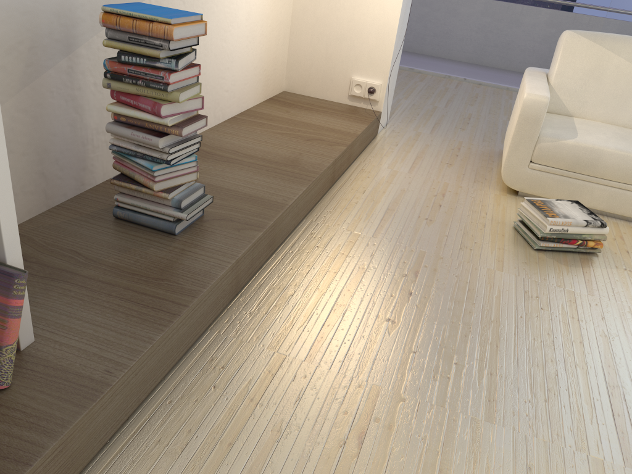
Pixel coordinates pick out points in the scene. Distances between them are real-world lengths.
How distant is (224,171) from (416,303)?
1.03 m

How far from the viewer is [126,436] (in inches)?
51.9

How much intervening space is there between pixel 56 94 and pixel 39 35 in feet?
0.64

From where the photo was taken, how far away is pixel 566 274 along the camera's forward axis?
91.4 inches

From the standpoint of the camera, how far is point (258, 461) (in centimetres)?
130

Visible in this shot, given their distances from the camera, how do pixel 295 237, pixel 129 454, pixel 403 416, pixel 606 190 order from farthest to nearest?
1. pixel 606 190
2. pixel 295 237
3. pixel 403 416
4. pixel 129 454

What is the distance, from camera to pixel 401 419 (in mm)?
1477

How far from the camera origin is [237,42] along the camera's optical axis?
2964 mm

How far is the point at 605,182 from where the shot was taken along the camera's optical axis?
2.88 metres

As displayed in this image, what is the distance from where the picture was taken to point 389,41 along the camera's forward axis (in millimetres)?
3473

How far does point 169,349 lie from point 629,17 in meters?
5.55

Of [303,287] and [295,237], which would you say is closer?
[303,287]

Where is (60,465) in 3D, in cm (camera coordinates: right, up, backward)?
(-52, -47, -112)

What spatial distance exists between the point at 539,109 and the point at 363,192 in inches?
39.5

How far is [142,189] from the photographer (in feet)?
6.01

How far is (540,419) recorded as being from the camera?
5.07ft

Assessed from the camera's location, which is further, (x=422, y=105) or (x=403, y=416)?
(x=422, y=105)

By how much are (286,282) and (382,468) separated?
82 cm

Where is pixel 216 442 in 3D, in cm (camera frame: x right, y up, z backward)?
(-24, -50, -133)

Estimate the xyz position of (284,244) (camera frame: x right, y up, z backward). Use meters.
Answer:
(-0.13, -0.03, -2.24)

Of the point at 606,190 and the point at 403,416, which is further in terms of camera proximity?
the point at 606,190

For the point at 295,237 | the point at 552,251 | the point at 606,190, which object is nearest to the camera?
the point at 295,237

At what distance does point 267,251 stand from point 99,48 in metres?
0.94
